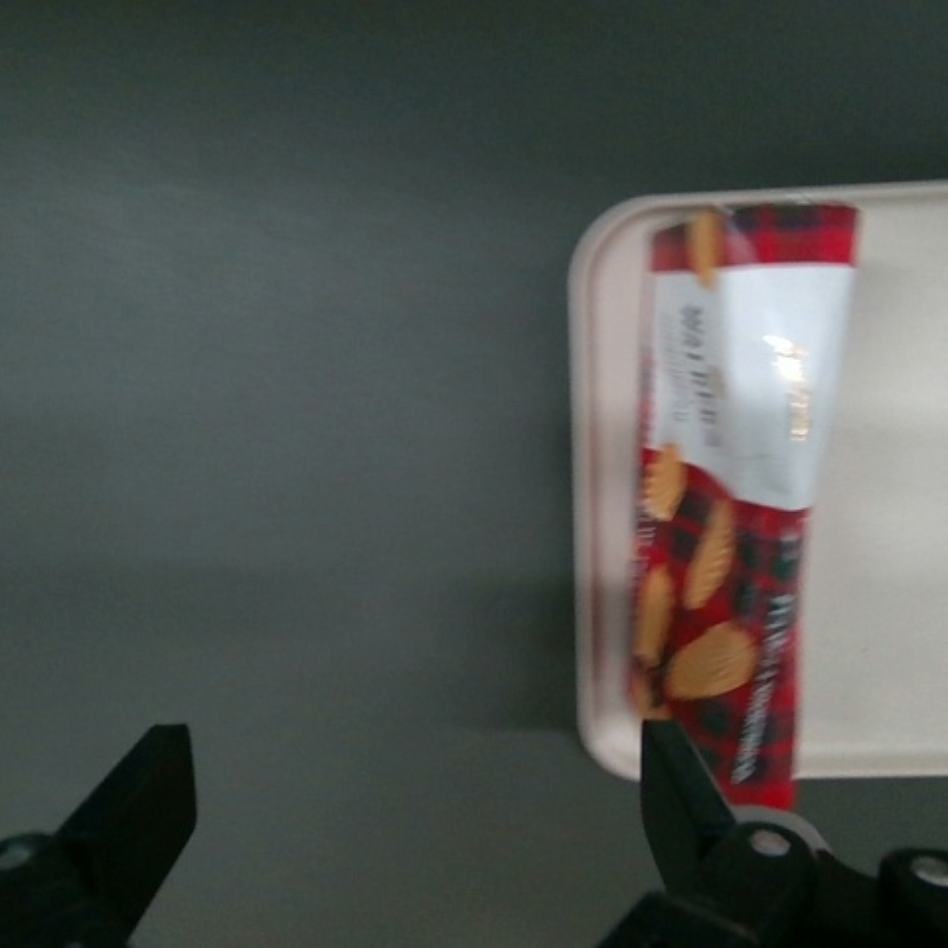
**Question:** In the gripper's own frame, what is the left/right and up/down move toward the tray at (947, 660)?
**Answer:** right by 23.3 cm, then down by 5.9 cm

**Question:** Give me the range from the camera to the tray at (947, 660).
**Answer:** approximately 34.9 cm

